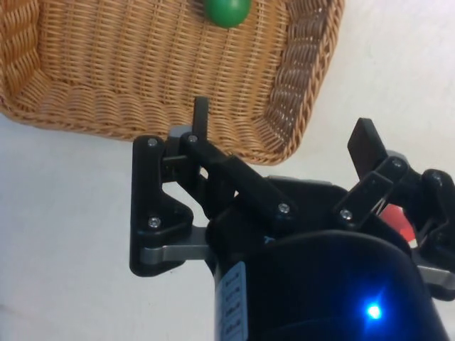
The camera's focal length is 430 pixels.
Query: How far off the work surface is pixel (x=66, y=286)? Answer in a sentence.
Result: It's 0.000 meters up.
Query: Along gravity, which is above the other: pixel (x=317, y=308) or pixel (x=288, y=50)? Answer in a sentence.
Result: It's pixel (x=317, y=308).
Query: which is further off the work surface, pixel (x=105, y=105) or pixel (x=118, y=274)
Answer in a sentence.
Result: Pixel (x=105, y=105) is higher.
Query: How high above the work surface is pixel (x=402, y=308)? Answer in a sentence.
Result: Its height is 0.389 meters.
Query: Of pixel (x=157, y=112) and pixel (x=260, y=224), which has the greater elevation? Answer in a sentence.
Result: Pixel (x=260, y=224) is higher.
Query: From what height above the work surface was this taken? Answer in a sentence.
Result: It's 0.456 meters up.
